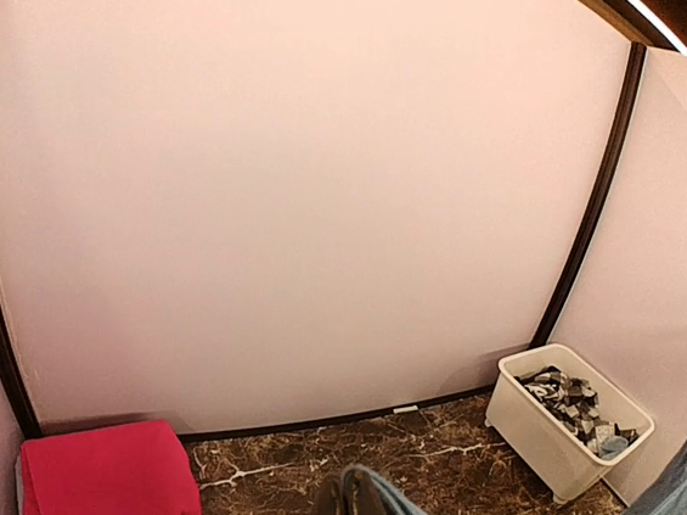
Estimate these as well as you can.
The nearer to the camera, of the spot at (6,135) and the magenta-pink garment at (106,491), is the spot at (6,135).
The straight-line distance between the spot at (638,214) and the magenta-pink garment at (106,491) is 116.0 centimeters.
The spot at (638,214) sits 79.5 centimeters from the camera.
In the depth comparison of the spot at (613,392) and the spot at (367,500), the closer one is the spot at (367,500).
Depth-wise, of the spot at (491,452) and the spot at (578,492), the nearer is the spot at (578,492).
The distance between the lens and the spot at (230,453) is 69.9 centimeters.
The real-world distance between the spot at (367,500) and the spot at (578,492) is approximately 85.7 centimeters.
